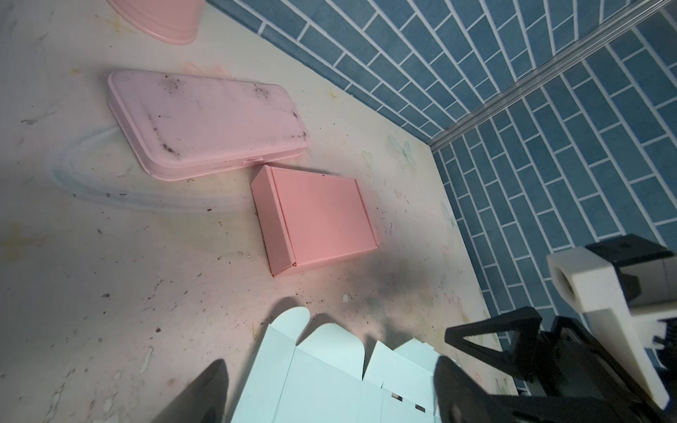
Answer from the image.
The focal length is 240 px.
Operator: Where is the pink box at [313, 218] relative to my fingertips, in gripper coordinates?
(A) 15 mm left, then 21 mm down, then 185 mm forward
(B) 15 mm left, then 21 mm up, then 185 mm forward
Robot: (A) 15 mm left, then 21 mm down, then 185 mm forward
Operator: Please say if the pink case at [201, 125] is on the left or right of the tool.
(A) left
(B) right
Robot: (A) left
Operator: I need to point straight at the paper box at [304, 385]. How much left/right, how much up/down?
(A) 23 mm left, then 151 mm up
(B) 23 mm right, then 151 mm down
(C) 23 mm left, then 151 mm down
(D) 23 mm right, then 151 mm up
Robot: (C) 23 mm left, then 151 mm down
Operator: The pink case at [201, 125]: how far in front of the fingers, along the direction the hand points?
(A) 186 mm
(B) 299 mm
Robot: (A) 186 mm
